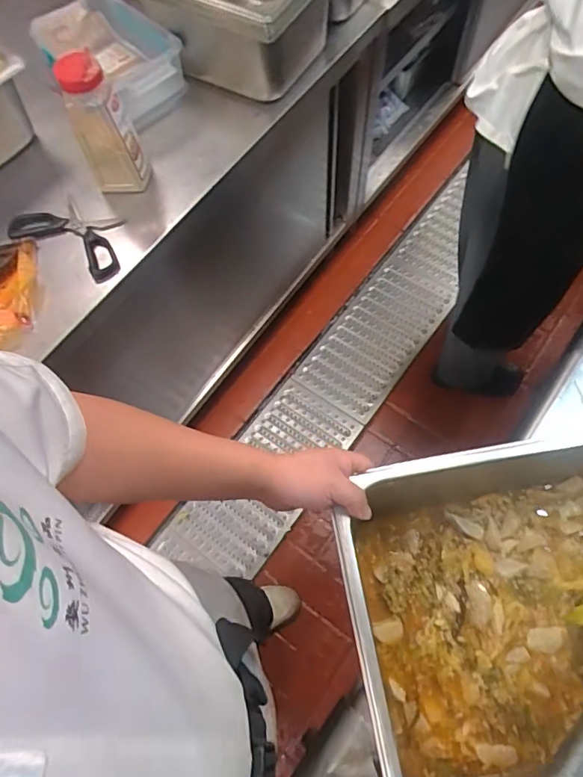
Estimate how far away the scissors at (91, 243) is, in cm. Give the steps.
Opposite edges: (12, 218), (118, 273)
Physical size across the view ≈ 19.9 cm
Size in pixels = √((118 - 12)² + (273 - 218)²) = 119 px
Focal length ≈ 510 px
Depth = focal length × physical size / size in pixels = 510 × 19.9 / 119 = 85.3 cm
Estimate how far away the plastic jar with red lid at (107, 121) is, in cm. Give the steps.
Opposite edges: (69, 52), (131, 193)
Physical size across the view ≈ 24.7 cm
Size in pixels = √((131 - 69)² + (193 - 52)²) = 154 px
Depth = focal length × physical size / size in pixels = 510 × 24.7 / 154 = 81.8 cm
